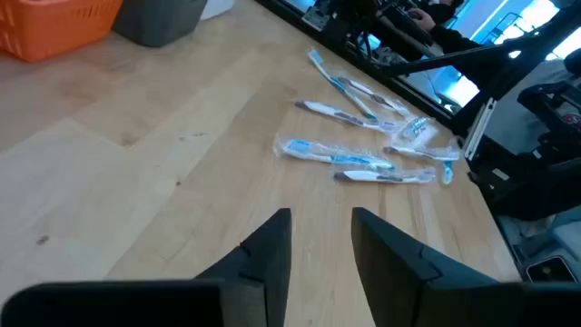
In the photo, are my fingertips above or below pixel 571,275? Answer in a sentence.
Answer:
The fingertips appear above pixel 571,275 in the photo.
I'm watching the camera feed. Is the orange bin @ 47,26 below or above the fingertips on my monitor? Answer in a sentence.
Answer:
In the image, the orange bin @ 47,26 is above the fingertips.
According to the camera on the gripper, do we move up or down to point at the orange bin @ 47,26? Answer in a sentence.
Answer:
Head up to aim at the orange bin @ 47,26.
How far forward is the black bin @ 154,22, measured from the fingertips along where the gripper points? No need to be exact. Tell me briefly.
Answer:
235mm ahead.
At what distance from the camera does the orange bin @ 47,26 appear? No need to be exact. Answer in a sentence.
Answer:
The orange bin @ 47,26 sits about 211mm away.
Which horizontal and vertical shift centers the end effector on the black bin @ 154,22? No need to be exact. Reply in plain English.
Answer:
153mm left and 92mm up to line up with the black bin @ 154,22.
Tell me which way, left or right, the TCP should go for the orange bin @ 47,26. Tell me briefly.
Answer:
Left, that's it.
